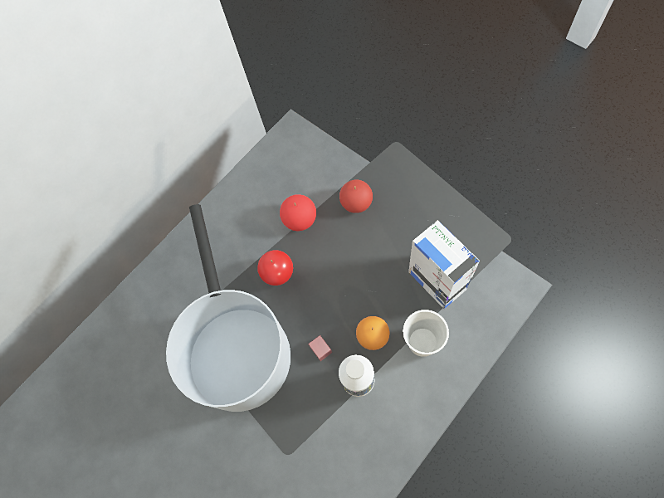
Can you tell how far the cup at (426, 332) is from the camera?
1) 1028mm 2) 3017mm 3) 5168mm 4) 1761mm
1
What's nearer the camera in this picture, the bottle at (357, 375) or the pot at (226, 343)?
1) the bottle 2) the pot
1
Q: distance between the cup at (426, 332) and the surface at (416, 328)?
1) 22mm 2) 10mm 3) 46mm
1
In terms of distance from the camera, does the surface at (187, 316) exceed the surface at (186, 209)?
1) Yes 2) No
2
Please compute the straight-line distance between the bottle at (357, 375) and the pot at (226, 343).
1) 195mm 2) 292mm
2
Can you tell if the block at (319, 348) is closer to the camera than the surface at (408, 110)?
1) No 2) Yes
2
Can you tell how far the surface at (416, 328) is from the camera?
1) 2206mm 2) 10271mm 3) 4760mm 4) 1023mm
4
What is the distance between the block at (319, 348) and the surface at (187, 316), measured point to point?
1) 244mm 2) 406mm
1
